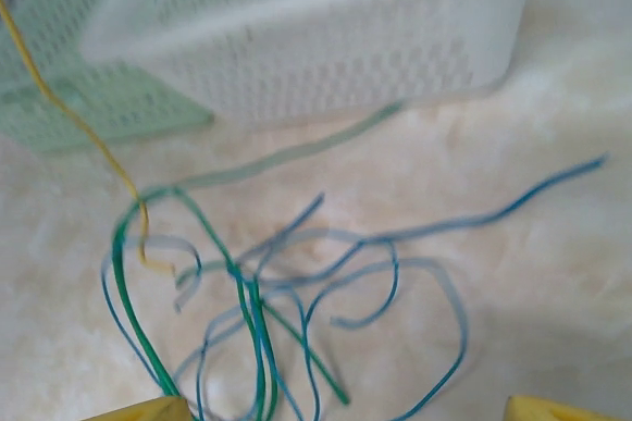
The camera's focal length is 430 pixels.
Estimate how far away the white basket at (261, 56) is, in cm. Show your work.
True span ≈ 22.5 cm
Edges: (87, 57), (509, 57)
Span in pixels = 509 - 87 = 422 px
Distance = focal length × true span / span in pixels = 430 × 22.5 / 422 = 22.9 cm
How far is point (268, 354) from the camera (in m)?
0.221
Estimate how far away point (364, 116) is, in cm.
27.9
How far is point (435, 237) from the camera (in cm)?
21.8
